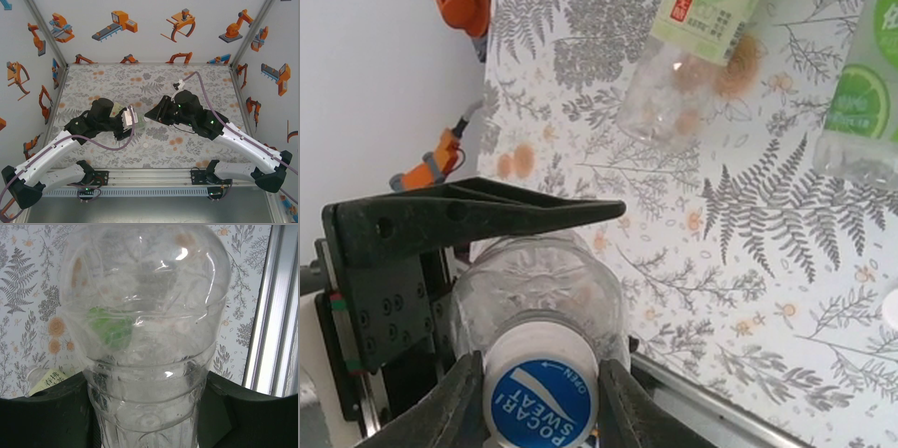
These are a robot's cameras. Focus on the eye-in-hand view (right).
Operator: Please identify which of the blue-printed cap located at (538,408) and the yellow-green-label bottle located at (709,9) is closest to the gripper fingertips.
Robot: blue-printed cap
